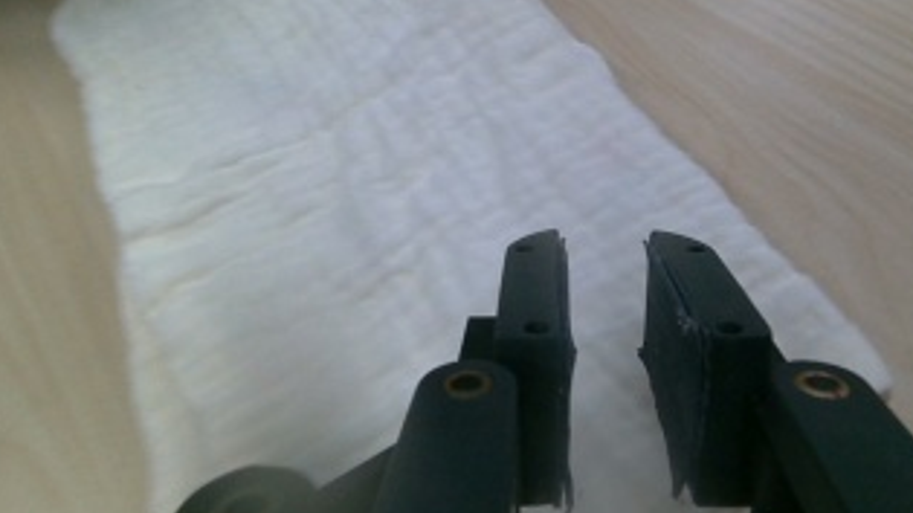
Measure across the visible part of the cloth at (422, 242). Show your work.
Physical size: about 15.8 cm
Endpoints: (154, 495), (608, 68)
Apparent size = sqrt((608 - 154)^2 + (495 - 68)^2) = 623 px
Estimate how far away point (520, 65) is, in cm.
19.2
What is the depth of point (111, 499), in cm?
14.0
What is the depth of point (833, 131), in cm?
16.2
